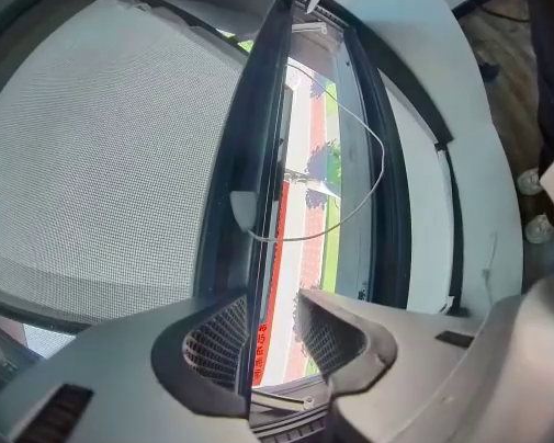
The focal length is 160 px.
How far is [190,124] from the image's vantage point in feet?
1.069

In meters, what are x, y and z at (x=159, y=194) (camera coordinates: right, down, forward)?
(-0.237, -0.051, 0.289)

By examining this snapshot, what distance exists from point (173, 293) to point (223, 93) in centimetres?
52.2

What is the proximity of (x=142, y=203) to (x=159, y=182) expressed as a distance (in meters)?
0.055

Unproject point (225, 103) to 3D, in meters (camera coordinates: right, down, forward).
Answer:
(-0.144, -0.328, 0.385)

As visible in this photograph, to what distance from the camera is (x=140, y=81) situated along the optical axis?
0.760 feet

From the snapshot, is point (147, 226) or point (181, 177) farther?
point (181, 177)

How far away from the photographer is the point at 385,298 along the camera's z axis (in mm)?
183

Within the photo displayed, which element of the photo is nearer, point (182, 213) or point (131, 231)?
point (131, 231)

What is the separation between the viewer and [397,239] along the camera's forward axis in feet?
0.617

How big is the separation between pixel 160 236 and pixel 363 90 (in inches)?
18.98

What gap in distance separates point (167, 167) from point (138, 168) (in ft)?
0.191

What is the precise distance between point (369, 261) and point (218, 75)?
0.583 metres

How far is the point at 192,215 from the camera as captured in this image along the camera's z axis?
337 millimetres

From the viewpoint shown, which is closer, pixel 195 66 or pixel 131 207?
pixel 131 207

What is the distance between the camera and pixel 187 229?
12.95 inches

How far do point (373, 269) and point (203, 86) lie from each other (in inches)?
21.62

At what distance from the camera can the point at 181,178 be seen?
32.0 cm

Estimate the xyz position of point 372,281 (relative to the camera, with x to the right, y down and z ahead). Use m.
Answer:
(0.125, 0.081, 0.198)

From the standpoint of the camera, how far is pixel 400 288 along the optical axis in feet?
0.593

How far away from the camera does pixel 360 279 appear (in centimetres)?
22.1
